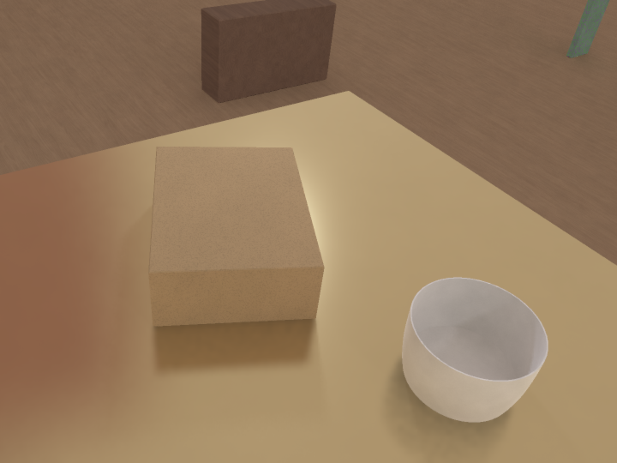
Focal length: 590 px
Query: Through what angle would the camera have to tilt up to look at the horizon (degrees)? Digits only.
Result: 39
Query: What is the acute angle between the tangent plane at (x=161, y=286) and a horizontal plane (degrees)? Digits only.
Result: 90
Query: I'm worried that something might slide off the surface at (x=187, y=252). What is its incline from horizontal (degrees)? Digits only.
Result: 0
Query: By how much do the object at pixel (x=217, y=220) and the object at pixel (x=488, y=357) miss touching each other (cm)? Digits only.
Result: 7.6
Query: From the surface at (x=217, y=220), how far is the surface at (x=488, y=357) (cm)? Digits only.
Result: 26.1
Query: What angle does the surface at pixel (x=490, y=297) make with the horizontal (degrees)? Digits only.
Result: 89
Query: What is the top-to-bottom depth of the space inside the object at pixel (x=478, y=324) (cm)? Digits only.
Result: 5.4
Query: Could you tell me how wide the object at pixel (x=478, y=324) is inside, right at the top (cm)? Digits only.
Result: 10.4
